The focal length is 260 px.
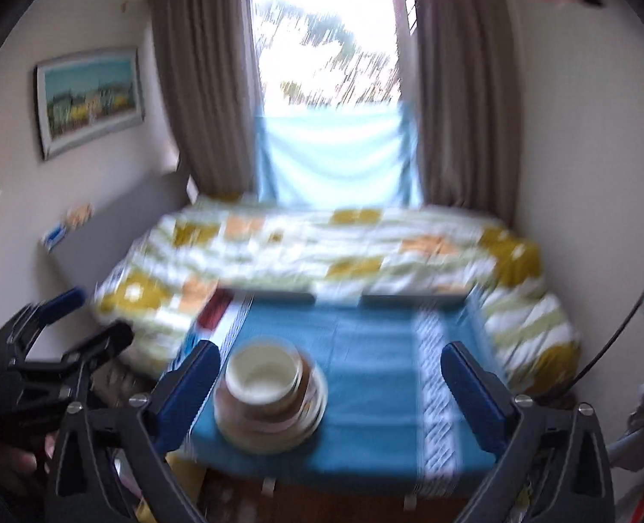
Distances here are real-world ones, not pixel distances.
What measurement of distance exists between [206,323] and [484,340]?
62.5 centimetres

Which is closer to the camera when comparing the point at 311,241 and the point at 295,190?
the point at 311,241

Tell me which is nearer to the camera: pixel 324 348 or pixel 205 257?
pixel 324 348

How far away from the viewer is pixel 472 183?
4.297 feet

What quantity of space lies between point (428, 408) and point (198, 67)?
190.7cm

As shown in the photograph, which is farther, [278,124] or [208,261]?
[278,124]

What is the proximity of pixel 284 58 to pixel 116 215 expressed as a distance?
1.339m

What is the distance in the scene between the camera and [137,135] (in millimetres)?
1174

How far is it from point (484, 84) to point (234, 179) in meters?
1.634

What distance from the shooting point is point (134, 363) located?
32.77 inches

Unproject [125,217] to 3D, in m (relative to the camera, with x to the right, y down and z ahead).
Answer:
(-1.036, -0.236, 1.089)

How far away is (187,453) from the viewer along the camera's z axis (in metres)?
0.344

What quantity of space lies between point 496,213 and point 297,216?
119.1cm

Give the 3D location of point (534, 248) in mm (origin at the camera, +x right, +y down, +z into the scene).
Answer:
(816, -57, 772)

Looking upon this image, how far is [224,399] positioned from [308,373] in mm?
143

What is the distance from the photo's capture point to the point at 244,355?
40.2 centimetres

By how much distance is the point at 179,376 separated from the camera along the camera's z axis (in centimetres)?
8.7

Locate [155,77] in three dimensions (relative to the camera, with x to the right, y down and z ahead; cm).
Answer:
(-111.2, -122.5, 115.6)

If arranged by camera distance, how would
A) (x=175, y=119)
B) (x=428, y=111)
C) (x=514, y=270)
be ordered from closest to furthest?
(x=514, y=270) < (x=428, y=111) < (x=175, y=119)

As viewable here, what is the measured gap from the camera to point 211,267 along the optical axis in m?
1.115

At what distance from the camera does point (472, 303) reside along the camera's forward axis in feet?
1.671

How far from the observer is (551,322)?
0.620 metres

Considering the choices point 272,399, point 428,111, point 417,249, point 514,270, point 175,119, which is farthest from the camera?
point 175,119
